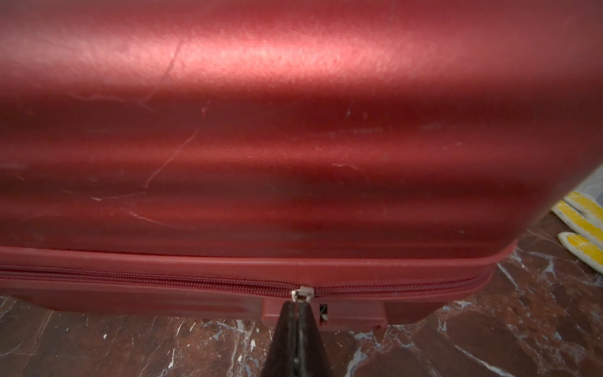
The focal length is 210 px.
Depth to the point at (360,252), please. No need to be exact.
~86 mm
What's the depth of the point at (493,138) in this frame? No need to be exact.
~55 mm
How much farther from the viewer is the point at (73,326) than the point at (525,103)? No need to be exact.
~176 mm
